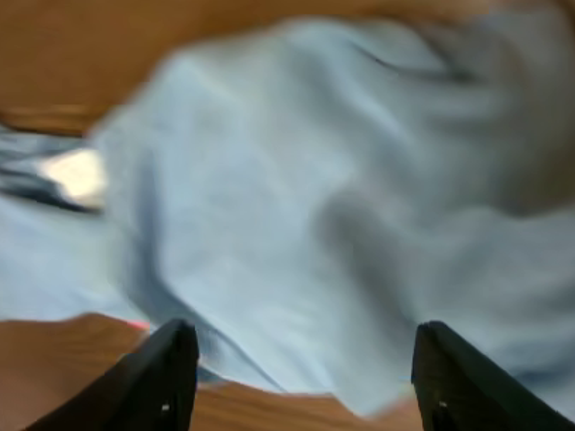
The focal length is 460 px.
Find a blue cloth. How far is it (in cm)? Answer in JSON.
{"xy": [366, 207], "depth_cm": 16.0}
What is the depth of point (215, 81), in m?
0.173
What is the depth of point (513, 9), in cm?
13.7
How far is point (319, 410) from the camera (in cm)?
24.5
